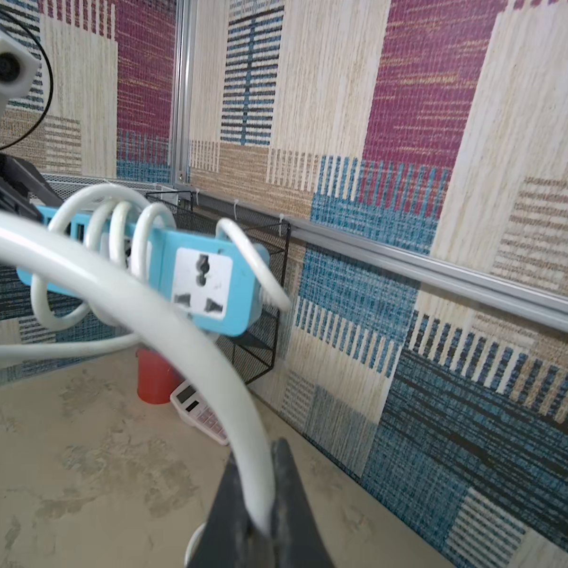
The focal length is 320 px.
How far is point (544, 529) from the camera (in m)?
0.404
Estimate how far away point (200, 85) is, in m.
0.752
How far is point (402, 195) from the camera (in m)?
0.472
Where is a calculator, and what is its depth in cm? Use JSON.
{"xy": [189, 403], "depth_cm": 64.4}
